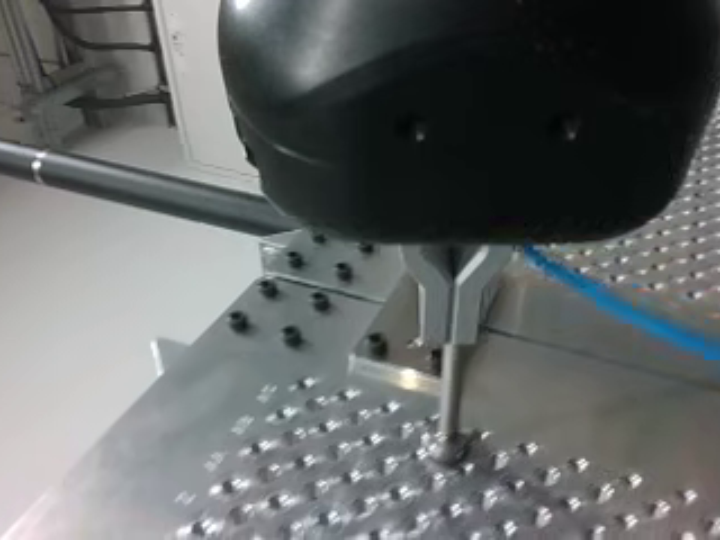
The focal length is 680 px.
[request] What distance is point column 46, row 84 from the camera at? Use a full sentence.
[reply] The scene depth at point column 46, row 84 is 79.0 inches.
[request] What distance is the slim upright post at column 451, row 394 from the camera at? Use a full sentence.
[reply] The scene depth at the slim upright post at column 451, row 394 is 10.0 inches.
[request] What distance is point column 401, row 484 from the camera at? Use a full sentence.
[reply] The scene depth at point column 401, row 484 is 10.2 inches.
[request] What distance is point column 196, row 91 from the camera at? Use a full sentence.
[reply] The scene depth at point column 196, row 91 is 71.9 inches.
